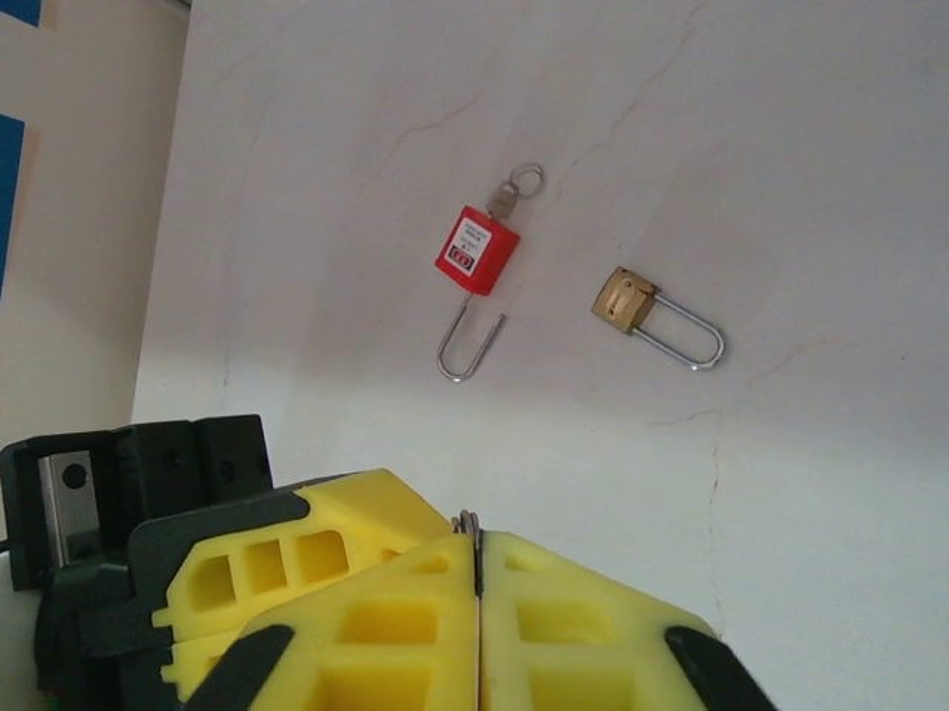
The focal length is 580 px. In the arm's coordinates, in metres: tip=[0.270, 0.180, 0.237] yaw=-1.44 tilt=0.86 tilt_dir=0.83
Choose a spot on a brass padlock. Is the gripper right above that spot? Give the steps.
Brass padlock: at (627, 296)
Spot straight below the gripper: (766, 487)
Gap right in the picture ≈ -0.059 m
Gap up in the picture ≈ 0.097 m
Picture right, in the arm's axes = (cos(yaw), sin(yaw)) = (cos(-1.44), sin(-1.44)) = (0.130, -0.991)
Picture up, in the arm's axes = (-sin(yaw), cos(yaw)) = (0.991, 0.130)
Move = gap right · picture right + gap up · picture up = -0.059 · (0.130, -0.991) + 0.097 · (0.991, 0.130) = (0.088, 0.071) m
New position = tip + move = (0.270, 0.180) + (0.088, 0.071) = (0.358, 0.251) m
Distance to move = √(0.088² + 0.071²) = 0.113 m
Lined up (within 0.02 m)? 0.113 ≥ 0.02, so no
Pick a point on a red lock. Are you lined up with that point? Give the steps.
Red lock: at (479, 248)
Spot straight below the gripper: (766, 487)
Gap right in the picture ≈ -0.151 m
Gap up in the picture ≈ 0.141 m
Picture right, in the arm's axes = (cos(yaw), sin(yaw)) = (cos(-1.44), sin(-1.44)) = (0.130, -0.991)
Picture up, in the arm's axes = (-sin(yaw), cos(yaw)) = (0.991, 0.130)
Move = gap right · picture right + gap up · picture up = -0.151 · (0.130, -0.991) + 0.141 · (0.991, 0.130) = (0.120, 0.168) m
New position = tip + move = (0.270, 0.180) + (0.120, 0.168) = (0.390, 0.348) m
Distance to move = √(0.120² + 0.168²) = 0.206 m
Lined up (within 0.02 m)? 0.206 ≥ 0.02, so no
